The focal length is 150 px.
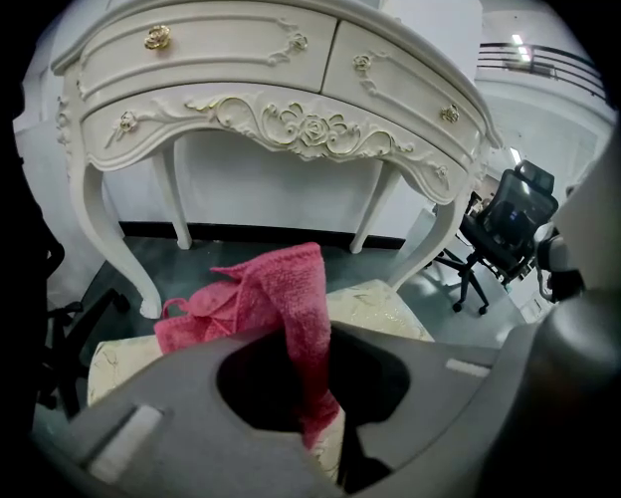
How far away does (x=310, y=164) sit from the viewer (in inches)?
23.17

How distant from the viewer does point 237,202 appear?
643 mm

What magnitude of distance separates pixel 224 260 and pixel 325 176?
2.043ft

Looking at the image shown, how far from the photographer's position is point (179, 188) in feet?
1.720

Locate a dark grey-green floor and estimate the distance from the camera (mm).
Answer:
(240, 257), 707 mm

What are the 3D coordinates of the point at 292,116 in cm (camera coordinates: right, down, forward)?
(-2.2, -16.7, 15.1)

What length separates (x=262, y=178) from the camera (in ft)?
1.949

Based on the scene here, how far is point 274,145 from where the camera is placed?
0.572ft

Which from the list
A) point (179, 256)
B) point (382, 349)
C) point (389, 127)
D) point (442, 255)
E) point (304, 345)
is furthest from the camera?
point (442, 255)

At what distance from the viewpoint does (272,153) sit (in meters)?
0.531

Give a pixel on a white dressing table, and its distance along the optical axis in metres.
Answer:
(288,124), 0.157 metres

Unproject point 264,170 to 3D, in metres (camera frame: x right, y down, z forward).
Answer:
(-0.194, -0.330, 0.573)

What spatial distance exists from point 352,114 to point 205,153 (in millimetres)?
604

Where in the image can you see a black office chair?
(507,219)

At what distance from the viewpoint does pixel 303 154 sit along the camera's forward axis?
191mm

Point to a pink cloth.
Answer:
[274,293]

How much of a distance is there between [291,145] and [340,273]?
0.682 meters

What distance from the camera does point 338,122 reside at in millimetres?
164

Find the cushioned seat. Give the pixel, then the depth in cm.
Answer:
(383, 306), 14.8 cm

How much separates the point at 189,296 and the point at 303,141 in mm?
675

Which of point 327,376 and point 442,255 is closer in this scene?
point 327,376
